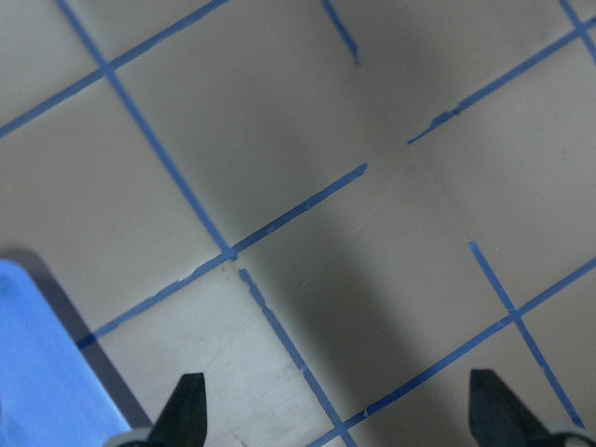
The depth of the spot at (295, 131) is forty-eight centimetres.
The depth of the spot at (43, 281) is forty-six centimetres.
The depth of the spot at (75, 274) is forty-six centimetres.
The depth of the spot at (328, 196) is forty-eight centimetres.
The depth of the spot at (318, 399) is forty-nine centimetres.
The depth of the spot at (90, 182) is forty-six centimetres.
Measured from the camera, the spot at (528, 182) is fifty centimetres away.
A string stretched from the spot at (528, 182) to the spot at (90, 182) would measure forty-nine centimetres.
